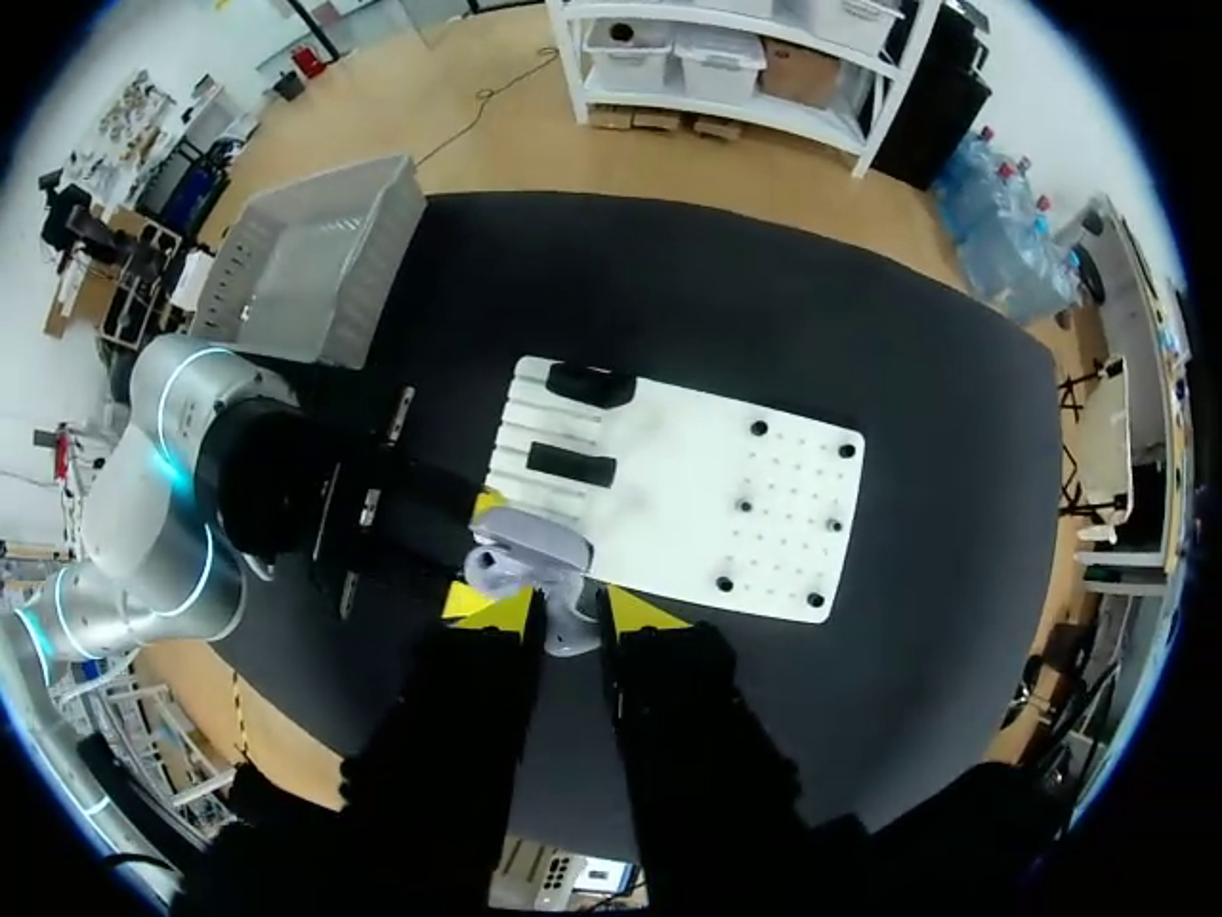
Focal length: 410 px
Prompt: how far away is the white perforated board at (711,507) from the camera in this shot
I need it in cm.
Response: Estimated at 28.8 centimetres.

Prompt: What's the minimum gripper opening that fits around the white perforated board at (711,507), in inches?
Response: It measures about 6.1 inches.

